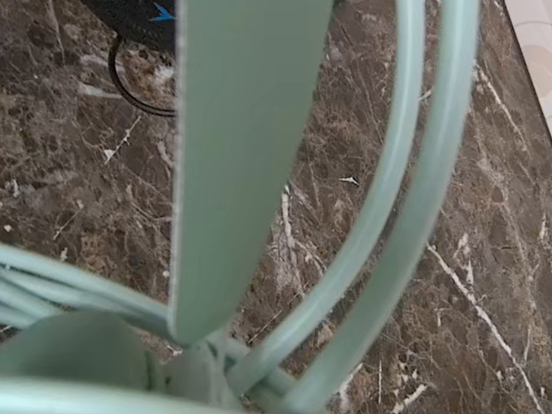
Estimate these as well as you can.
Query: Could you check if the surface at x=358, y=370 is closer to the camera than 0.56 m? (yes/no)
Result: Yes.
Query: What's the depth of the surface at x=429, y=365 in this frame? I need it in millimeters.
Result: 414 mm from the camera.
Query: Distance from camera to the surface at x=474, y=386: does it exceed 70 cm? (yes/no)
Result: No.
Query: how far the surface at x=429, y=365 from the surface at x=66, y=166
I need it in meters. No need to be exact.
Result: I get 0.31 m.
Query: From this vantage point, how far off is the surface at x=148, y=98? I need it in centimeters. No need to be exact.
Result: About 32 cm from the camera.
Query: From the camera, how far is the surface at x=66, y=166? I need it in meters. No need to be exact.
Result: It's about 0.29 m away.
